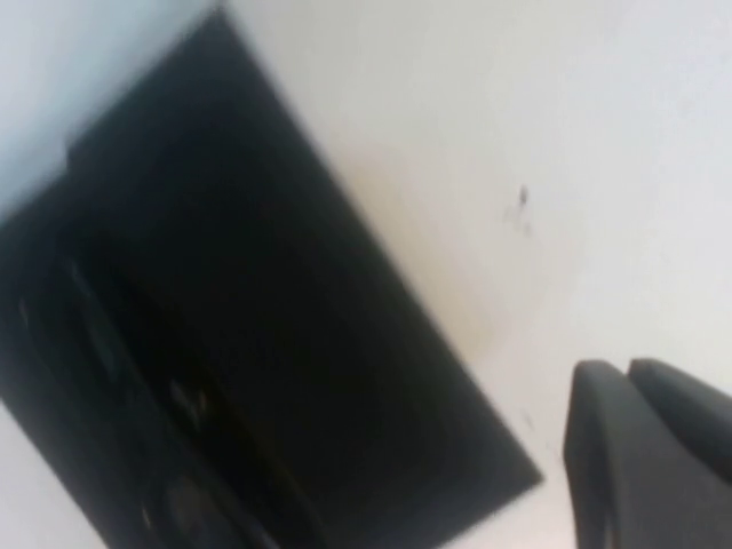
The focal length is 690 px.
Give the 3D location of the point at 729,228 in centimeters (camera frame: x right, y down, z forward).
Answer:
(14.2, -2.4, 27.2)

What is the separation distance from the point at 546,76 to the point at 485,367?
0.383 ft

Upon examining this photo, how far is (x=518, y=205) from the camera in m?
0.274

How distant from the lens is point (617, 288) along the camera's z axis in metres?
0.273

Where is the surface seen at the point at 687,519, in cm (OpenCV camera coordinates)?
(3.3, 2.3, 7.0)

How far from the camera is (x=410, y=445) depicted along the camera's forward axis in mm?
271

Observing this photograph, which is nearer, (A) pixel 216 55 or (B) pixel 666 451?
(B) pixel 666 451

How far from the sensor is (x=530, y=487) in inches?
10.73

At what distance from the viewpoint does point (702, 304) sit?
272 mm

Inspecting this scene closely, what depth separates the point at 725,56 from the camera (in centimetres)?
27.1

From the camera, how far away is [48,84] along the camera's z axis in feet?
0.913

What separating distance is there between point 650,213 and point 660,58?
0.060 metres

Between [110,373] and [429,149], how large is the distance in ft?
0.484

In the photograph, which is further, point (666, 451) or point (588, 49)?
point (588, 49)

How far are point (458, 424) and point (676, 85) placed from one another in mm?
157

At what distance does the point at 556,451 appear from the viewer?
27.4cm
